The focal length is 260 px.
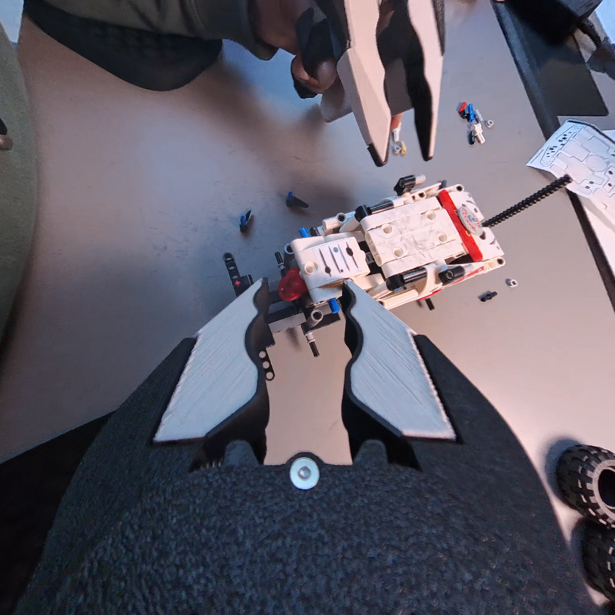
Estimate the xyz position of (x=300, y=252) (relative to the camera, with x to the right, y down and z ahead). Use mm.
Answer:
(-4, -32, 151)

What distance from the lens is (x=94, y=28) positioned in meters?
0.251

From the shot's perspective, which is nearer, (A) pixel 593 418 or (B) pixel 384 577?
(B) pixel 384 577

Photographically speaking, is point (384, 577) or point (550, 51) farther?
point (550, 51)

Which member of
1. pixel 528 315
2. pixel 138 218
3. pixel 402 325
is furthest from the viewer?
pixel 528 315

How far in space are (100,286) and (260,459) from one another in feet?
0.630

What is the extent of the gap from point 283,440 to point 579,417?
0.892ft

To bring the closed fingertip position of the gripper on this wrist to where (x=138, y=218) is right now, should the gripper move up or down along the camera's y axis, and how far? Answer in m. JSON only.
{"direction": "up", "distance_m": 0.066}

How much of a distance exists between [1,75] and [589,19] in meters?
0.730

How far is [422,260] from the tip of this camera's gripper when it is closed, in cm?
7.4

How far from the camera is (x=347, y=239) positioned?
6.16 inches

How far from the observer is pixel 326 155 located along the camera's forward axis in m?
0.274

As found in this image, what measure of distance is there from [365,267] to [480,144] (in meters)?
0.280

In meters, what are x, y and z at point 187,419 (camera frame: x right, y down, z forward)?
(-0.031, 0.028, 0.065)

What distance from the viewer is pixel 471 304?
25.2 cm

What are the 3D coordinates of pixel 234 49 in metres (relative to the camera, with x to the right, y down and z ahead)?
(-0.081, -0.288, 0.287)

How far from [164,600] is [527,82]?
21.60 inches

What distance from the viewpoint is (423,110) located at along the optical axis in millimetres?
184

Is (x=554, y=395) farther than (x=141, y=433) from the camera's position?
Yes

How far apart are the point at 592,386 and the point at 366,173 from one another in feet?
0.998

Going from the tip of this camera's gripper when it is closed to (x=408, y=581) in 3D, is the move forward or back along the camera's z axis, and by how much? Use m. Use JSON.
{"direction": "back", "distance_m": 0.113}

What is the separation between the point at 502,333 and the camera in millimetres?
249

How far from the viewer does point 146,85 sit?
262 mm

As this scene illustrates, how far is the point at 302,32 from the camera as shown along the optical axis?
0.617 ft

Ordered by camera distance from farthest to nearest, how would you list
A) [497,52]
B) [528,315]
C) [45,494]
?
[497,52] > [528,315] > [45,494]

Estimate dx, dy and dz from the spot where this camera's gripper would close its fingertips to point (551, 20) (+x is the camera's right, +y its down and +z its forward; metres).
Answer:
(0.339, -0.385, 0.207)

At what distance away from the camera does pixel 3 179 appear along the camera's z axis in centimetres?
19.1
